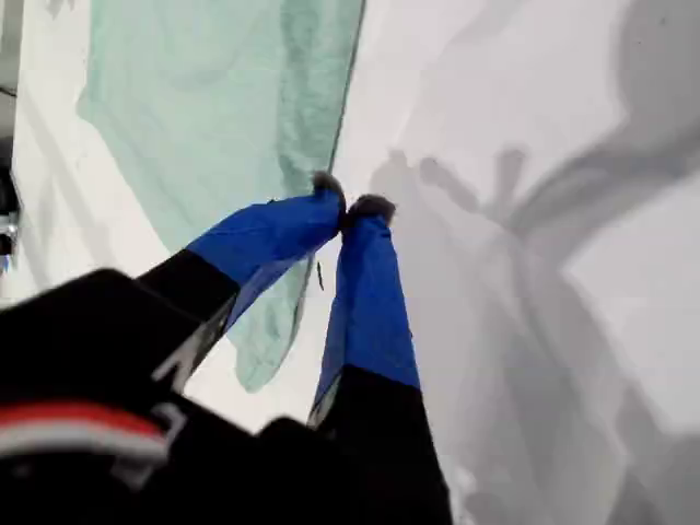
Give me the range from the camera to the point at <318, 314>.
around 227 mm
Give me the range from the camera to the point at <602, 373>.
around 140 mm
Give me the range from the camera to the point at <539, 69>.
around 144 mm
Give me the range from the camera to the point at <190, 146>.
around 298 mm
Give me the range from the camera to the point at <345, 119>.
around 199 mm
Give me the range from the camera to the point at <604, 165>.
around 134 mm
